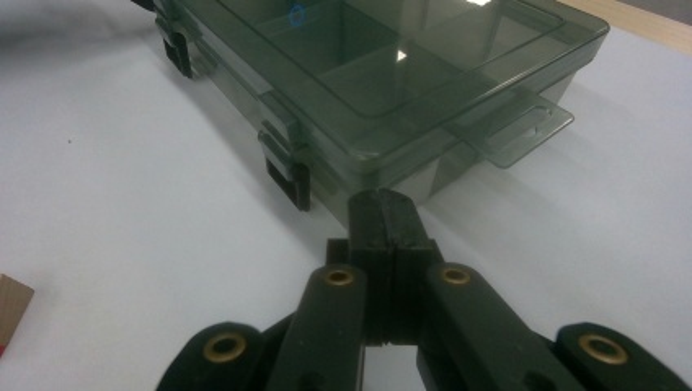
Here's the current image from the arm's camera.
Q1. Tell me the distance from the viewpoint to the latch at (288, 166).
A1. 125 mm

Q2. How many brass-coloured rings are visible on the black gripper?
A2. Four brass-coloured rings are visible.

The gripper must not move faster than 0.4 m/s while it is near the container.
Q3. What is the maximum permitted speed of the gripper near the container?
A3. 0.4 m/s

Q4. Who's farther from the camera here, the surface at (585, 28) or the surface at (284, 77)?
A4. the surface at (585, 28)

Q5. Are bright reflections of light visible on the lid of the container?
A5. Yes

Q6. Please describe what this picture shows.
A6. A black gripper is positioned in front of a translucent, greenish-grey plastic box with dark latches, which rests on a white surface.

